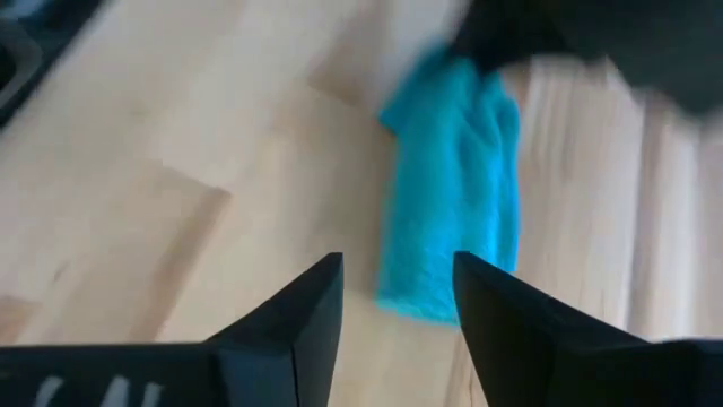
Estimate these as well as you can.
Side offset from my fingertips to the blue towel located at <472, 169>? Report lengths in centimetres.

Right by 4.2 centimetres.

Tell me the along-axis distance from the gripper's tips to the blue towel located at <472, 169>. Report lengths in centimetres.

7.8 centimetres.

